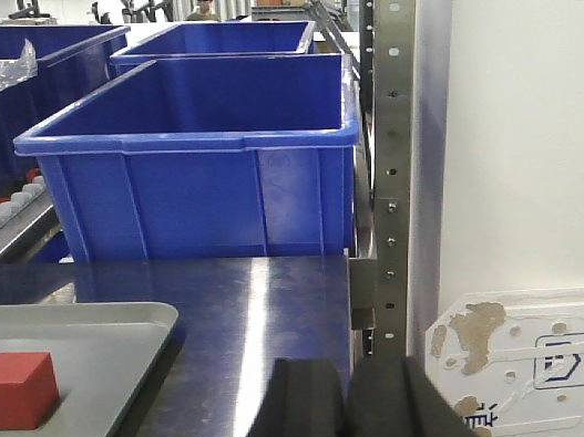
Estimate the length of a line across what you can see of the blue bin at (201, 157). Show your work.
Actual size: about 32.1 cm
Edges: (40, 162), (353, 153)
Apparent size = sqrt((353 - 40)^2 + (162 - 153)^2) = 313 px
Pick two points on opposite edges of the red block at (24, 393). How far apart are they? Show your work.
Actual size: about 4.7 cm
Edges: (24, 352), (24, 428)
Apparent size = 428 - 352 = 76 px
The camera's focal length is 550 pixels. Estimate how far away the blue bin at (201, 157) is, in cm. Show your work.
Distance from the camera = focal length * actual size / apparent size = 550 * 32.1 / 313 = 56.4 cm
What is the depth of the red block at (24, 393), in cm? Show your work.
Distance from the camera = focal length * actual size / apparent size = 550 * 4.7 / 76 = 34.0 cm
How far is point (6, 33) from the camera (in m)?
1.30
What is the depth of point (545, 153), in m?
0.78
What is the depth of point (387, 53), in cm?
65.9
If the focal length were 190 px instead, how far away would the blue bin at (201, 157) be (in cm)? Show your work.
Distance from the camera = focal length * actual size / apparent size = 190 * 32.1 / 313 = 19.5 cm
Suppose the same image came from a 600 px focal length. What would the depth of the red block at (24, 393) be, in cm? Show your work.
Distance from the camera = focal length * actual size / apparent size = 600 * 4.7 / 76 = 37.1 cm
